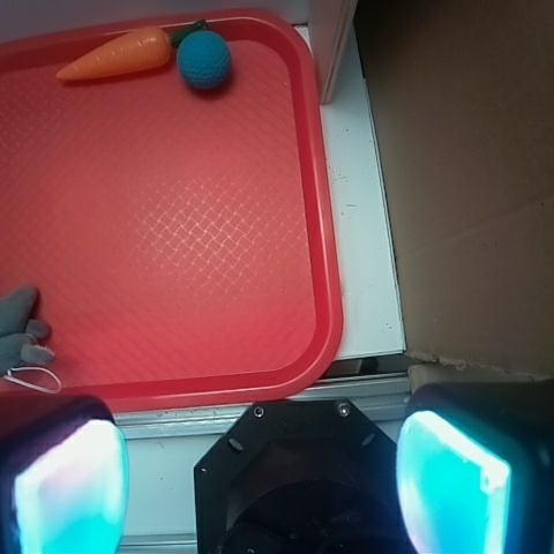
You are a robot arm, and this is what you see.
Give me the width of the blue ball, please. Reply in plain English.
From the image, the width of the blue ball is estimated at 1.7 in.
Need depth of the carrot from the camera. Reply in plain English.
The carrot has a depth from the camera of 11.3 in.
